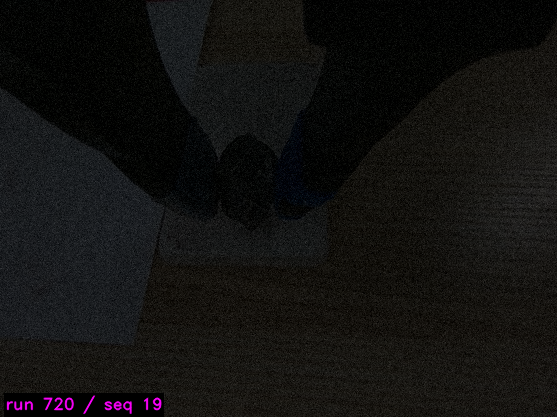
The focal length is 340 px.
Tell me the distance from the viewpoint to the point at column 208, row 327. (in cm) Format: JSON {"answer_cm": 11.8}
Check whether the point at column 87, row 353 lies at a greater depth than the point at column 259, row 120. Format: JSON {"answer": false}
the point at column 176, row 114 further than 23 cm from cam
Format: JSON {"answer": false}
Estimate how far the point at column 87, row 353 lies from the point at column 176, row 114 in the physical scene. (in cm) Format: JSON {"answer_cm": 8.8}
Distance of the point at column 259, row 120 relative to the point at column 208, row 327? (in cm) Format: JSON {"answer_cm": 8.6}
